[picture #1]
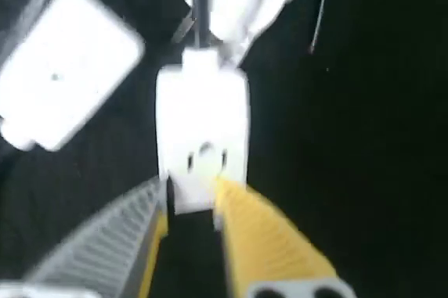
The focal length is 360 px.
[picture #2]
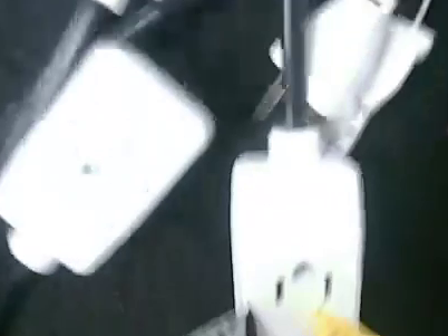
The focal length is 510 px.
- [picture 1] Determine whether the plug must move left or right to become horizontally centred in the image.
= right
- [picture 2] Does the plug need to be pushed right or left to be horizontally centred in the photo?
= right
